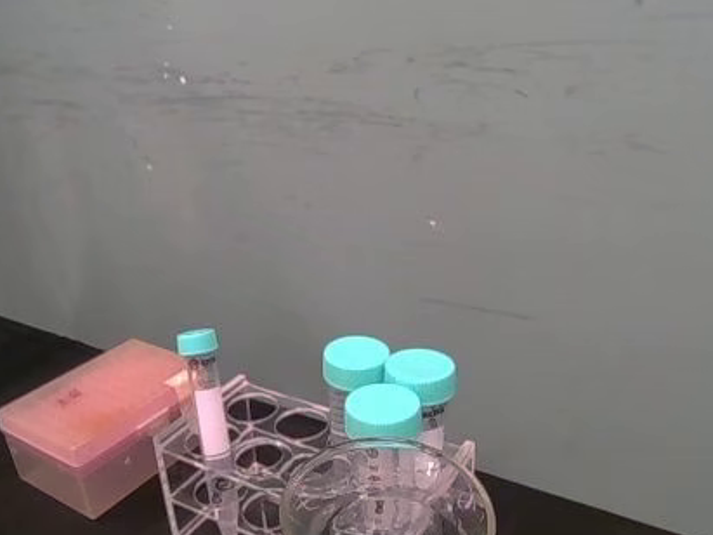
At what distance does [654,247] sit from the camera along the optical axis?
0.608 meters

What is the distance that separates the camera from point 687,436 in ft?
2.145

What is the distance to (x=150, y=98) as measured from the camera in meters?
0.845

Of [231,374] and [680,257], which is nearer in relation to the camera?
[680,257]

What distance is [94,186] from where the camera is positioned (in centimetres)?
96.2

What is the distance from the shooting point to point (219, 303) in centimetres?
91.8

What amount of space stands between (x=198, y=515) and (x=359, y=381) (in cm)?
15.0

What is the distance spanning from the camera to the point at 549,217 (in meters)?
0.647

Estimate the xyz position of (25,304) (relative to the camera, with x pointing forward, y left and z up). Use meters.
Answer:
(1.182, 0.586, -0.066)

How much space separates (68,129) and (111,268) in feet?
0.684

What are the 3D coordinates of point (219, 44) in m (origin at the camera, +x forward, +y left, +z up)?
(0.763, 0.153, 0.248)

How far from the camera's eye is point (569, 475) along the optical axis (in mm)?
737

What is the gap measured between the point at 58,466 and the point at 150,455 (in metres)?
0.057

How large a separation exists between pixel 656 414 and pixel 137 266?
699mm

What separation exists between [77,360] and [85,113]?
17.75 inches

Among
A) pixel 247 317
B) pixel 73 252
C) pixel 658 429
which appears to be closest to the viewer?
pixel 658 429

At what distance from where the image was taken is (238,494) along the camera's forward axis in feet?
1.219

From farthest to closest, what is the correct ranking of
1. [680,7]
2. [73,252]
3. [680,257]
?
[73,252], [680,257], [680,7]

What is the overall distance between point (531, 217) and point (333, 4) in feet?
0.929

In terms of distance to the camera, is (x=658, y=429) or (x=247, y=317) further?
(x=247, y=317)

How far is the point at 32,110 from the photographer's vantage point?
97.0cm

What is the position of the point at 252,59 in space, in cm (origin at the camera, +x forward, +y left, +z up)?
(74.8, 11.4, 22.5)

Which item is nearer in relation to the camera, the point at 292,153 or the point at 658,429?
the point at 658,429
